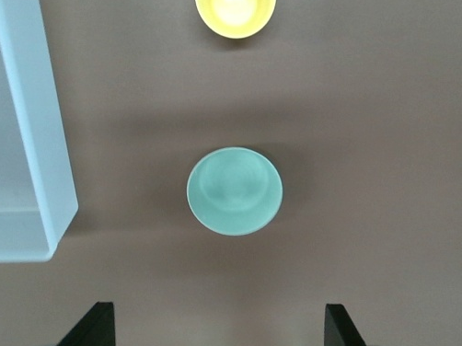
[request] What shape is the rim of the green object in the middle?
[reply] Its rim is round, close to a circle.
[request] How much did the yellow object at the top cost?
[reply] Can't tell from the photo
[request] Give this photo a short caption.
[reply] Bowls and a bin seen from above
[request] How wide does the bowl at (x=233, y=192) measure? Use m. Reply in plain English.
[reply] Close to 0.127 meters.
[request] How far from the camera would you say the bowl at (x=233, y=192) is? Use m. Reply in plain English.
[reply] Approximately 0.502 meters.
